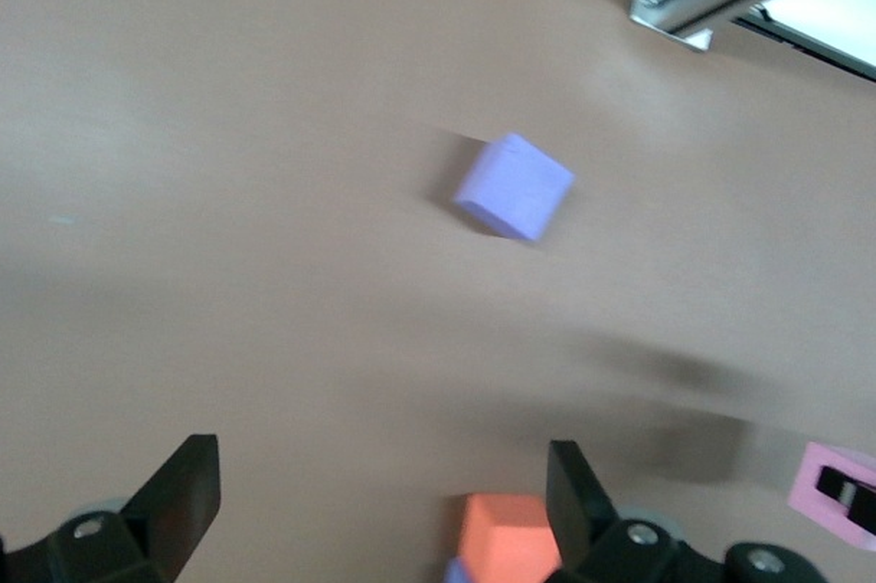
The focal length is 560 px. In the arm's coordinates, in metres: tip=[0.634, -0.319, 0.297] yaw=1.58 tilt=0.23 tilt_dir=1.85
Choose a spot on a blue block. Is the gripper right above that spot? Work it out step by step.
Blue block: pixel (458, 575)
Spot straight below the gripper: (327, 323)
Offset right in the picture ≈ 0.105 m
Offset up in the picture ≈ -0.222 m
Picture right, in the arm's axes = (cos(yaw), sin(yaw)) = (cos(1.58), sin(1.58)) = (-0.009, 1.000)
Picture up, in the arm's axes = (-sin(yaw), cos(yaw)) = (-1.000, -0.009)
Move = offset right * picture right + offset up * picture up = 0.105 * (-0.009, 1.000) + (-0.222) * (-1.000, -0.009) = (0.221, 0.107) m
Goal = tip + move = (0.634, -0.319) + (0.221, 0.107) = (0.855, -0.212) m
Distance to move = sqrt(0.221^2 + 0.107^2) = 0.246 m
Lined up (within 0.02 m)? 0.246 >= 0.02, so no
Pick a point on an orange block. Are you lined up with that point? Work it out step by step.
Orange block: pixel (509, 552)
Spot straight below the gripper: (327, 323)
Offset right in the picture ≈ 0.133 m
Offset up in the picture ≈ -0.181 m
Picture right, in the arm's axes = (cos(yaw), sin(yaw)) = (cos(1.58), sin(1.58)) = (-0.009, 1.000)
Picture up, in the arm's axes = (-sin(yaw), cos(yaw)) = (-1.000, -0.009)
Move = offset right * picture right + offset up * picture up = 0.133 * (-0.009, 1.000) + (-0.181) * (-1.000, -0.009) = (0.180, 0.135) m
Goal = tip + move = (0.634, -0.319) + (0.180, 0.135) = (0.814, -0.184) m
Distance to move = sqrt(0.180^2 + 0.135^2) = 0.225 m
Lined up (within 0.02 m)? 0.225 >= 0.02, so no
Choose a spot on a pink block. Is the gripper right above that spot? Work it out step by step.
Pink block: pixel (855, 465)
Spot straight below the gripper: (327, 323)
Offset right in the picture ≈ 0.380 m
Offset up in the picture ≈ -0.110 m
Picture right, in the arm's axes = (cos(yaw), sin(yaw)) = (cos(1.58), sin(1.58)) = (-0.009, 1.000)
Picture up, in the arm's axes = (-sin(yaw), cos(yaw)) = (-1.000, -0.009)
Move = offset right * picture right + offset up * picture up = 0.380 * (-0.009, 1.000) + (-0.110) * (-1.000, -0.009) = (0.107, 0.381) m
Goal = tip + move = (0.634, -0.319) + (0.107, 0.381) = (0.741, 0.062) m
Distance to move = sqrt(0.107^2 + 0.381^2) = 0.396 m
Lined up (within 0.02 m)? 0.396 >= 0.02, so no
